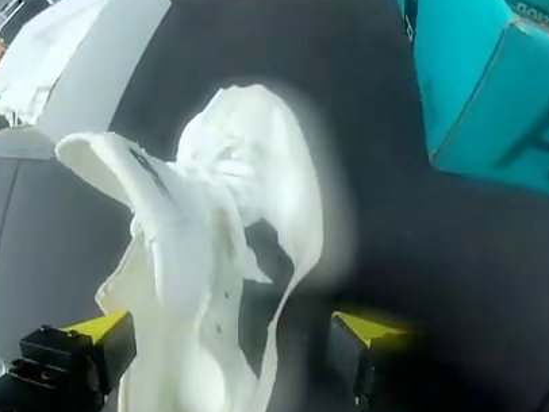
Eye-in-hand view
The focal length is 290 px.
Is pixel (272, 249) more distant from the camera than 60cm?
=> no
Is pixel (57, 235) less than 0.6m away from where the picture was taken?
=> yes
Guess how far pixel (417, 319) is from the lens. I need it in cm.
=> 18.7cm
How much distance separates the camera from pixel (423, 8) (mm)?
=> 171mm
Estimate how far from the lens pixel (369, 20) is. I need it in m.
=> 0.264m
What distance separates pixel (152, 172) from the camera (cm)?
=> 8.5cm
